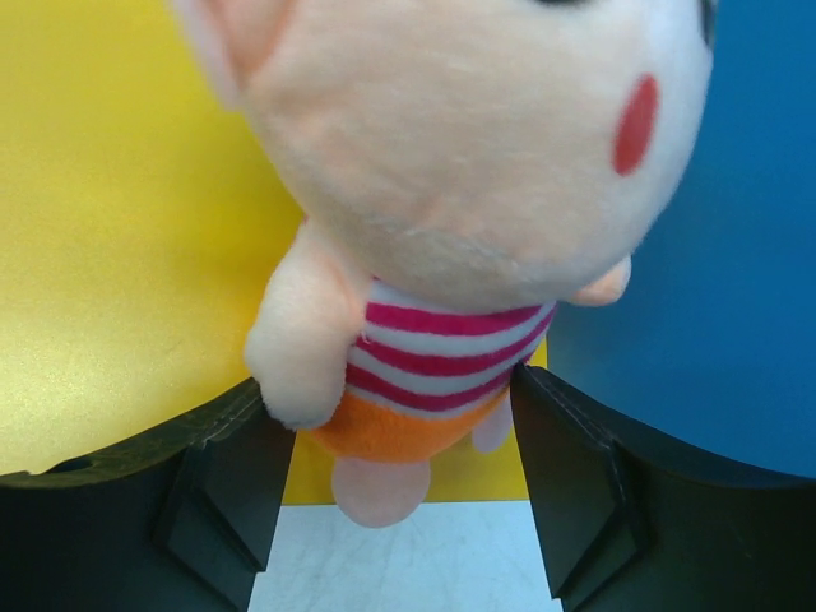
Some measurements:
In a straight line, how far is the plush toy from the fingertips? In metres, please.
0.084 meters
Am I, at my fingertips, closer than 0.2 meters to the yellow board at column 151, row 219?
Yes
